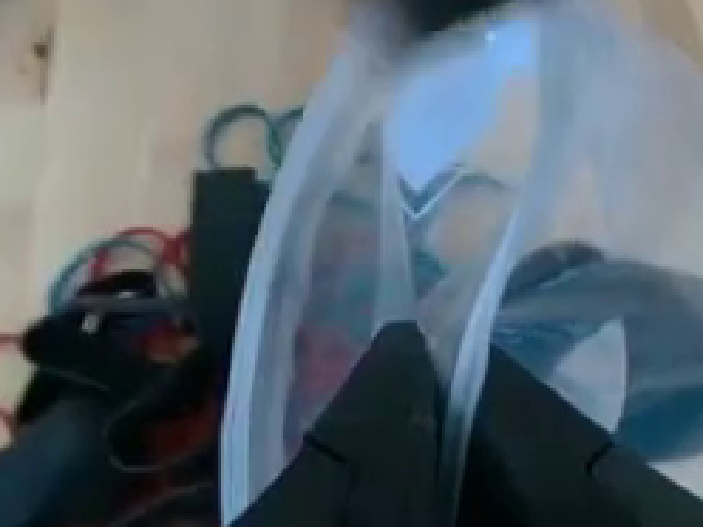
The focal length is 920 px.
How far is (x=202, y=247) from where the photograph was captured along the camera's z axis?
0.890 ft

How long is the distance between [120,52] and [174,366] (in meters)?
0.16

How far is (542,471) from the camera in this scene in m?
0.07

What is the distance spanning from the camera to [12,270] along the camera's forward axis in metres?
0.31

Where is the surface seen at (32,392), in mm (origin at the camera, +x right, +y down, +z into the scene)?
(-91, 37, 264)

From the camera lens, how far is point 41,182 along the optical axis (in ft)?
1.07

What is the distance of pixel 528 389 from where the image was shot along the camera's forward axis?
0.281 ft

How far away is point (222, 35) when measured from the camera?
0.34m

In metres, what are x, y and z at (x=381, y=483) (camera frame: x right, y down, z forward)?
(0.002, 0.016, 0.068)

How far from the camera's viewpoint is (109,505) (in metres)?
0.24

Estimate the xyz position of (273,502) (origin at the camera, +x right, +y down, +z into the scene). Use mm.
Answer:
(-5, 17, 65)

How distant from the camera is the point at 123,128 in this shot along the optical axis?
33.1cm

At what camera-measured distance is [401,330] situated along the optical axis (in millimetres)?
101
